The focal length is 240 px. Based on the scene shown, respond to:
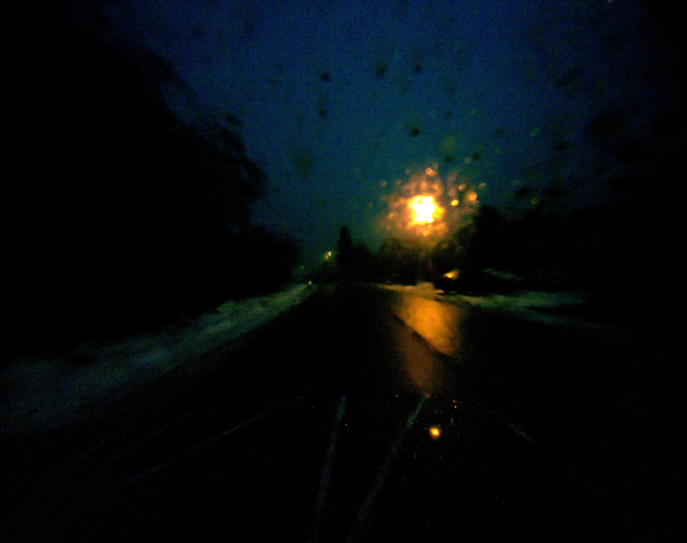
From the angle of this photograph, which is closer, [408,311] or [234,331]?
[234,331]

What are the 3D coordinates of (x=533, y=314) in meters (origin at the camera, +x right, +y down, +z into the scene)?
(6.32, 1.35, 8.07)

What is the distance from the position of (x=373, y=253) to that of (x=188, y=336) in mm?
58173

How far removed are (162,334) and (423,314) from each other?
8.27 meters

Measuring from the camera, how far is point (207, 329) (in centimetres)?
704

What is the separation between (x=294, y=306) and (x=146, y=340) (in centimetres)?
585

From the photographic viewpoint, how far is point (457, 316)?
877 cm

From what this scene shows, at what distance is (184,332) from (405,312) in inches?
292

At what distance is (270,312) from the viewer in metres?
10.3

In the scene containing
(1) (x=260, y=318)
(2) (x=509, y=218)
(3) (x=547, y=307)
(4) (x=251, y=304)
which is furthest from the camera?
(4) (x=251, y=304)

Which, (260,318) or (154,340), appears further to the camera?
(260,318)

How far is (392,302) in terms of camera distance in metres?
12.6

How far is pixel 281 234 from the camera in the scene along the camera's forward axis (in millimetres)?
20603

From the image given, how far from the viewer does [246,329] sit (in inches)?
283

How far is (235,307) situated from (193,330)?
3.71 meters

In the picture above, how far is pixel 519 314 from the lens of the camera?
8.11m

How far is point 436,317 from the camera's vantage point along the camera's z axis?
27.6ft

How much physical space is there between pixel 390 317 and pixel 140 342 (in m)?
7.16

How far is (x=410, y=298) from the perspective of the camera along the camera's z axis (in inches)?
569

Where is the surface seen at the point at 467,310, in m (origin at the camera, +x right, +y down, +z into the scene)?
(4.73, 1.41, 9.33)

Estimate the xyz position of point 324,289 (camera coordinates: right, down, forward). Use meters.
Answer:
(-2.29, 1.75, 26.82)

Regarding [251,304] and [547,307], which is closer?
[547,307]

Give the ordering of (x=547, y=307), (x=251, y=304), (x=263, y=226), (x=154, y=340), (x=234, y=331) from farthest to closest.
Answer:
(x=263, y=226), (x=251, y=304), (x=547, y=307), (x=234, y=331), (x=154, y=340)
